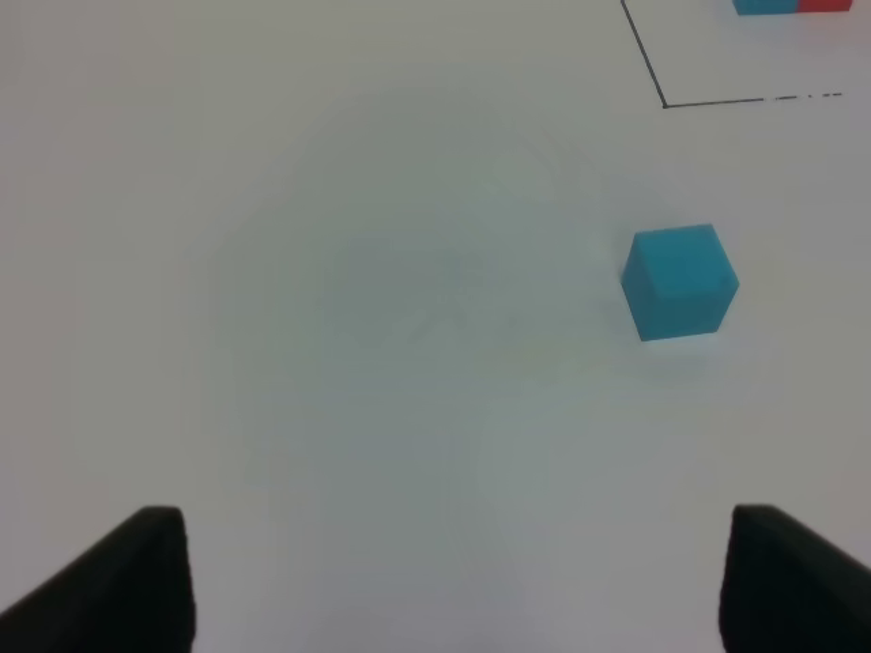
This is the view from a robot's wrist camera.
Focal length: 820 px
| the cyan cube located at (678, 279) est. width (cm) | 6 |
